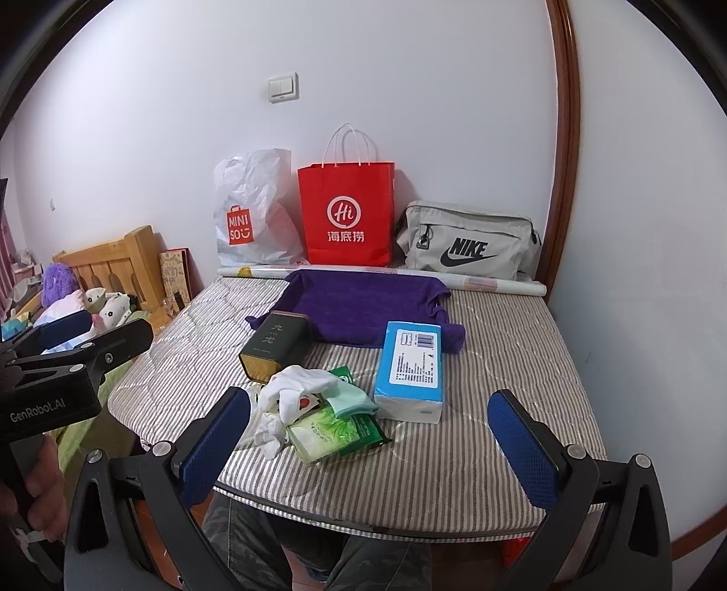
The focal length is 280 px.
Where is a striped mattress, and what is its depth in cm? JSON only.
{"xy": [443, 483], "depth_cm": 29.1}
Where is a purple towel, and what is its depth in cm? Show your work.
Position in the image: (349, 306)
Edge pixels: (275, 303), (448, 315)
Apparent span = √((448 - 275)² + (315 - 303)²) = 173 px
True span ≈ 34.9 cm
Distance from the camera = focal length × true span / apparent span = 280 × 34.9 / 173 = 56.5 cm
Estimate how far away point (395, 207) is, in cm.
75.9
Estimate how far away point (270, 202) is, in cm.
63.3
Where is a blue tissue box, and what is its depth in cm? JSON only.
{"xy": [407, 390], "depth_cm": 34.5}
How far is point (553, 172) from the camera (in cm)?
62.0
